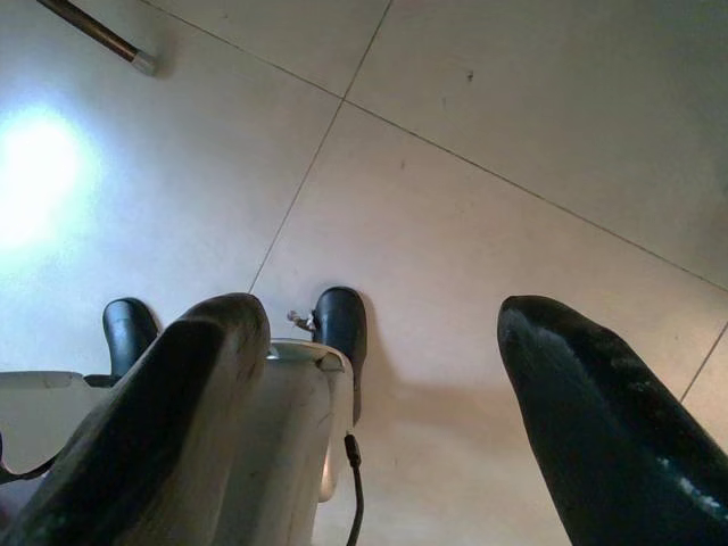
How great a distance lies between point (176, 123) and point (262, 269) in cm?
23.3

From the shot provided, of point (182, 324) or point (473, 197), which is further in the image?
point (473, 197)

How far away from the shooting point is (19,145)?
639 mm

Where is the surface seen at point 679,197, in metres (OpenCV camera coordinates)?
(0.418, -0.093, 0.607)

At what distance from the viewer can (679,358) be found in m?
0.62

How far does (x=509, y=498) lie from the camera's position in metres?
0.63

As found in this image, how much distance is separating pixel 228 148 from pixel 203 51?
137mm

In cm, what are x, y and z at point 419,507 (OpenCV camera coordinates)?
(7.7, 33.6, 64.2)

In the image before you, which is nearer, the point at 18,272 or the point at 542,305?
the point at 542,305

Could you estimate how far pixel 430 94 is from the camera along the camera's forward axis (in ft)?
2.02

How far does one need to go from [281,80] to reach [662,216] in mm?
544

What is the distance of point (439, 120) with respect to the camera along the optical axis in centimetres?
61.8

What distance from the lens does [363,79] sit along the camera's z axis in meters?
0.62

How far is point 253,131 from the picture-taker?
63.4 cm

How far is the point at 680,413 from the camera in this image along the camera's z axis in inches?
2.37

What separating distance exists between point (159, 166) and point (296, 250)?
0.730 feet

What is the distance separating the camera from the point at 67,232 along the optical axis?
2.115 feet

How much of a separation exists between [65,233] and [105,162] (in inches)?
4.60

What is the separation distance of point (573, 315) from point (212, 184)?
24.30 inches

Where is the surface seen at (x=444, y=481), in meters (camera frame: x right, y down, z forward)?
(0.111, 0.297, 0.636)

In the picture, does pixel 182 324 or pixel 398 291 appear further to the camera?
pixel 398 291
